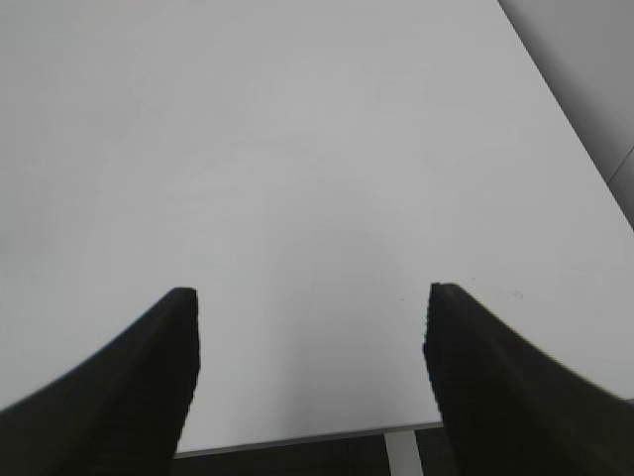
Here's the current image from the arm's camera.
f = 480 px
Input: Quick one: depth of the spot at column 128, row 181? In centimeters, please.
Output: 44.5 cm
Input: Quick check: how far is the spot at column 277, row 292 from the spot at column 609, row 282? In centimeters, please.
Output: 26.2 cm
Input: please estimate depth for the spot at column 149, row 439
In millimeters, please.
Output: 88 mm
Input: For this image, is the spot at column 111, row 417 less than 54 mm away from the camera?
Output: no
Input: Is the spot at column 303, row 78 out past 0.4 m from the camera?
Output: yes
